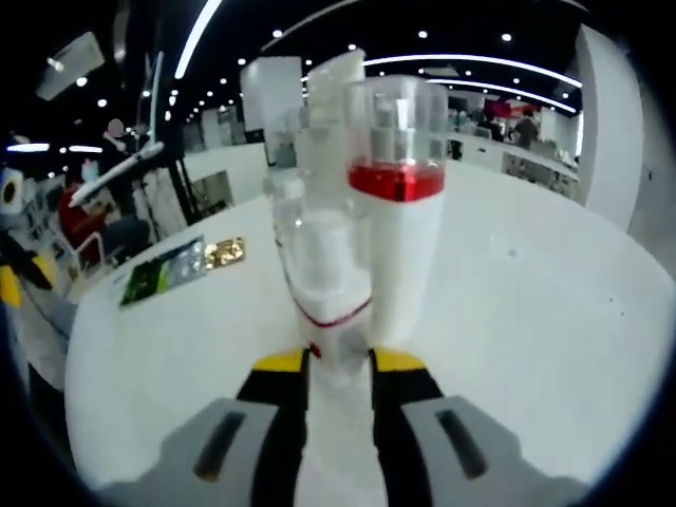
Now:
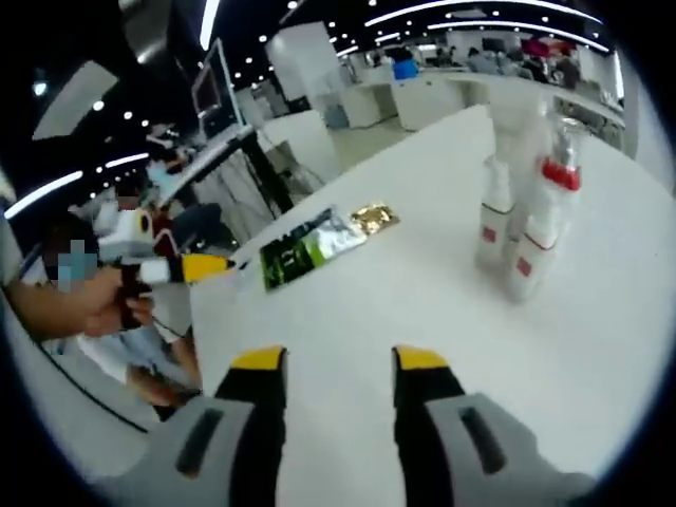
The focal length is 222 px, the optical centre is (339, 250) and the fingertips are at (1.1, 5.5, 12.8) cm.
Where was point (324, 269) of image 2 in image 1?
[166, 295]
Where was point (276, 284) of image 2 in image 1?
[126, 302]
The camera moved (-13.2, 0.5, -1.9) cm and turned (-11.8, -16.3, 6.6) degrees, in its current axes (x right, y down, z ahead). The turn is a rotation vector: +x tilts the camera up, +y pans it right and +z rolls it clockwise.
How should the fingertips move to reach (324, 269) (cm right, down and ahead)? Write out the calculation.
In image 1: (166, 295)
Lens distortion: too large to triangulate
Depth by eye ≈ 29.4 cm
Right of the camera = (x - centre x) · depth / focal length = (324 - 339) · 29.4 / 222 = -2.0 cm
Down from the camera = (y - centre y) · depth / focal length = (269 - 250) · 29.4 / 222 = 2.5 cm
From the fingertips = (right, down, depth) - fingertips = (-2.0, 2.5, 29.4) - (1.1, 5.5, 12.8) = (-3.1, -3.0, 16.6) cm
If I closed now, would that point be between the fingertips? no
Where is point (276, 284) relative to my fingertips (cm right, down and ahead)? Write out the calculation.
In image 1: (126, 302)
Lens distortion: too large to triangulate
Depth by eye ≈ 30.3 cm
Right of the camera ≈ -8.9 cm
Down from the camera ≈ 4.8 cm
From the fingertips = (right, down, depth) - fingertips = (-8.9, 4.8, 30.3) - (1.1, 5.5, 12.8) = (-10.0, -0.7, 17.5) cm
If I closed now, would that point be between the fingertips? no
